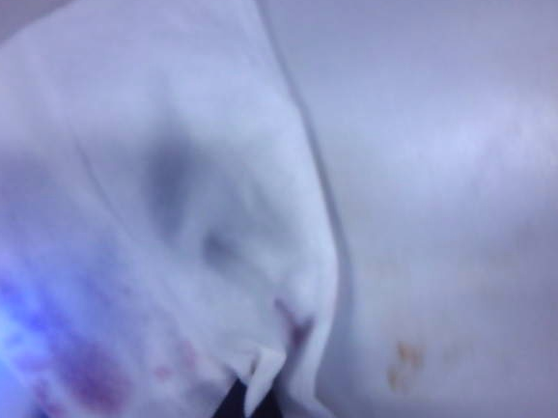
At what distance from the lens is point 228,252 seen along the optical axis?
0.360 feet

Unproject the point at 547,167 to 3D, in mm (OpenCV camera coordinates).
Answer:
(60, -9, 97)

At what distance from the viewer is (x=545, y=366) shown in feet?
0.329

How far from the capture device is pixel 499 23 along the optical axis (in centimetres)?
9.6

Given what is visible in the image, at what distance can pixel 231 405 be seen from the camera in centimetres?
8.5

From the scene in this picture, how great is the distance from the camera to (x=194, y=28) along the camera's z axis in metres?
0.111

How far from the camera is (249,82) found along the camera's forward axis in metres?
0.107

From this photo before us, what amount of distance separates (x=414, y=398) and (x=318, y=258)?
0.042m

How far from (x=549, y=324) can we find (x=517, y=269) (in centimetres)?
1.5

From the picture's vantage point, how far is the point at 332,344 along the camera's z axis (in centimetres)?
10.6

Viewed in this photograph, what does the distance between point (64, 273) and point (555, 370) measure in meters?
0.124

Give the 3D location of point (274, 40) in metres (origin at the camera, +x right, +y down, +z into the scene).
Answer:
(-0.001, -0.040, 0.105)

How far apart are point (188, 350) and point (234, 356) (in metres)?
0.012

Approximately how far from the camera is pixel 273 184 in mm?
107

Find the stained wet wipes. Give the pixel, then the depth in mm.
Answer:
(173, 226), 113 mm
